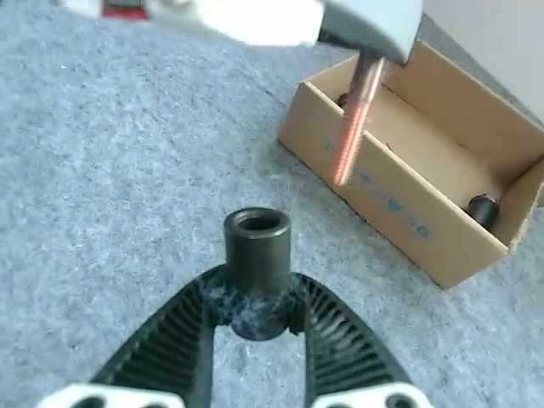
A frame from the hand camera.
**I need to know if the sleeve located at [257, 252] is closer than 0.05 meters to the camera. Reply YES or NO.**
NO.

**I need to know if the bolt located at [353, 119] is closer than 0.3 meters to the camera. Reply YES or NO.**
YES.

**I need to know if the spot at pixel [114, 77] is closer than 0.4 meters to the camera. Reply YES or NO.**
YES.

**I need to know if the spot at pixel [409, 104] is closer than 0.18 meters to the camera. Reply YES or NO.**
NO.

**I need to know if the spot at pixel [96, 342] is closer than 0.3 meters to the camera. Reply YES or NO.**
YES.

**I need to know if the spot at pixel [217, 76] is closer than 0.2 meters to the camera. Reply YES or NO.**
NO.

**camera to the spot at pixel [140, 121] longer than camera to the spot at pixel [295, 286]? Reply YES or NO.**
YES.

**How far back from the lens is the spot at pixel [167, 359]? Tell me briefly.**
0.085 meters from the camera.

